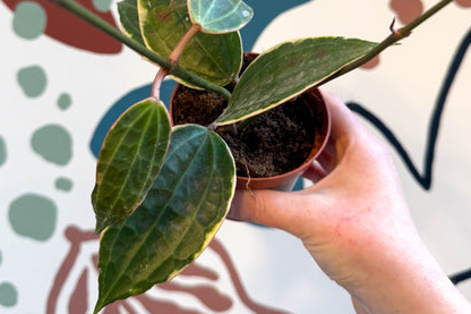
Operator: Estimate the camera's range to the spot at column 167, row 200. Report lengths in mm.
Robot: About 325 mm
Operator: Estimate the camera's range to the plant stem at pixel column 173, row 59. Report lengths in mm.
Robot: About 310 mm
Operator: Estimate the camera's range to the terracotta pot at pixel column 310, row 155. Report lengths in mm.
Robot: About 374 mm
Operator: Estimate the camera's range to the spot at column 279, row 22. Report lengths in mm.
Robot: About 519 mm
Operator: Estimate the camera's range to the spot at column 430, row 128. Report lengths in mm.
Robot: About 510 mm
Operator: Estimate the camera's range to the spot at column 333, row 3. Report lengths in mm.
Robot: About 510 mm
